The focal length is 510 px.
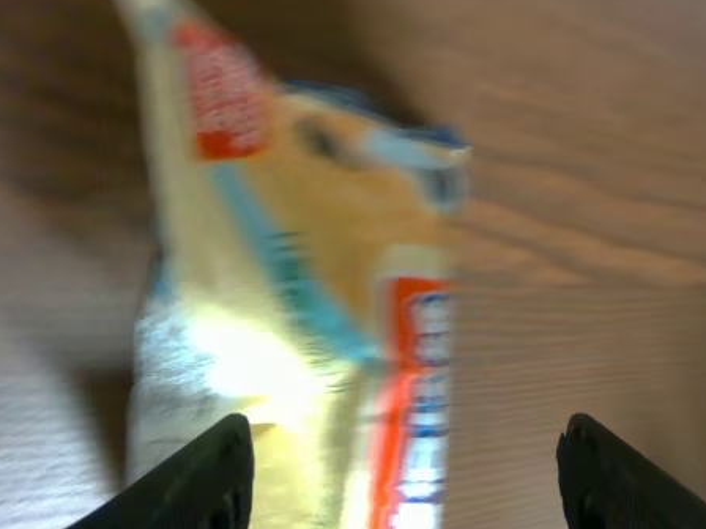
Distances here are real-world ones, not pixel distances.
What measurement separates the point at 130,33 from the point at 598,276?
0.220 m

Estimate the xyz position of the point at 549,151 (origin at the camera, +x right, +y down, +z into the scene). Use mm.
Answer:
(88, -51, 222)

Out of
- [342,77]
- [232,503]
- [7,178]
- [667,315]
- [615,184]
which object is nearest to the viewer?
[232,503]

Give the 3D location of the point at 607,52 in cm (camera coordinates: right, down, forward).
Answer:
(12.1, -10.0, 23.0)

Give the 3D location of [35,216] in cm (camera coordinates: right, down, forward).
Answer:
(-8.8, -1.3, 15.1)

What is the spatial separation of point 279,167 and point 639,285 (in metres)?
0.210

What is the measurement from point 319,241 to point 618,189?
17.4 cm

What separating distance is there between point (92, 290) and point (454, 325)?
133 millimetres

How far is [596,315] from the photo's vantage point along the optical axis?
0.248m

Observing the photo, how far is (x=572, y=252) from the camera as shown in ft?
0.773

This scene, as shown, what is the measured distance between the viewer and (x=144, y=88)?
0.158m

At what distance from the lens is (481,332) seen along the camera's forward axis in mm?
219

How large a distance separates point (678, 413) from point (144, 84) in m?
0.323

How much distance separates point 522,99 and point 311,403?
0.499 ft

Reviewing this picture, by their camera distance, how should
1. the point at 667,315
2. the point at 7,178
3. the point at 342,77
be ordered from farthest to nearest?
1. the point at 667,315
2. the point at 342,77
3. the point at 7,178

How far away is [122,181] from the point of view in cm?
15.8

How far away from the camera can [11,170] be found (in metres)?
0.148

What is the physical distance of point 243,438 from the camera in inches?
3.80

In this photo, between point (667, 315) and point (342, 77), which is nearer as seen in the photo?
point (342, 77)

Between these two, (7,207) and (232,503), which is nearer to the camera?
(232,503)

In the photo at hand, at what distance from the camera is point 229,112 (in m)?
0.144

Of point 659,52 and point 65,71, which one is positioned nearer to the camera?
point 65,71

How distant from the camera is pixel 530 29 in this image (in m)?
0.210
